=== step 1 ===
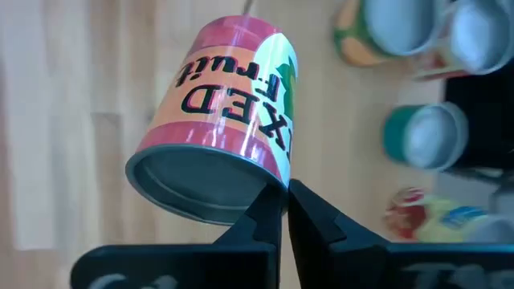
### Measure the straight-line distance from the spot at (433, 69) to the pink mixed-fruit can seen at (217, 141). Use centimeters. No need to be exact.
27 cm

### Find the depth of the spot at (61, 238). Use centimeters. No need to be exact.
35 cm

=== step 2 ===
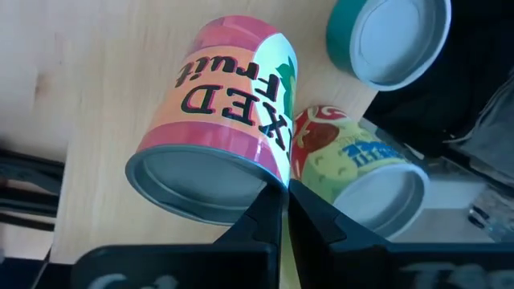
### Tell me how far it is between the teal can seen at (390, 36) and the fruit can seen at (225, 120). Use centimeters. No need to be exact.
13 cm

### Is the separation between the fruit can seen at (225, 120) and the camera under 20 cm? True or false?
True

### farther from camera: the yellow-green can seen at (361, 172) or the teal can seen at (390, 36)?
The teal can

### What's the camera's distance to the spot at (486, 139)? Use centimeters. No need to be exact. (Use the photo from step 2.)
70 cm

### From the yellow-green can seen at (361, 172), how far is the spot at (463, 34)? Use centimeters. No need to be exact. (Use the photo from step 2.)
67 cm

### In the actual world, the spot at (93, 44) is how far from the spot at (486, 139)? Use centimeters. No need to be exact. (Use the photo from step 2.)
91 cm

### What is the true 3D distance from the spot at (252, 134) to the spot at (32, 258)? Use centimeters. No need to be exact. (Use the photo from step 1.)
42 cm

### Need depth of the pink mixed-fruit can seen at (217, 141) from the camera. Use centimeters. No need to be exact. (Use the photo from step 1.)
9 cm

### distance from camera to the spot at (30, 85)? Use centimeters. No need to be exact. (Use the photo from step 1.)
32 cm

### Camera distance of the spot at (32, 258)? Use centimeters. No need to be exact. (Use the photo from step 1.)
34 cm

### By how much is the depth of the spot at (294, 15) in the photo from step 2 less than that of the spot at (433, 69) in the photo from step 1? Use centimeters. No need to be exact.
9 cm

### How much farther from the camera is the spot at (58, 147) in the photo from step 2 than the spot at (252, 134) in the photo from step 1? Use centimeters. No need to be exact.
22 cm

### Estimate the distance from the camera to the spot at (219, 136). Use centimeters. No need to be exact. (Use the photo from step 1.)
9 cm

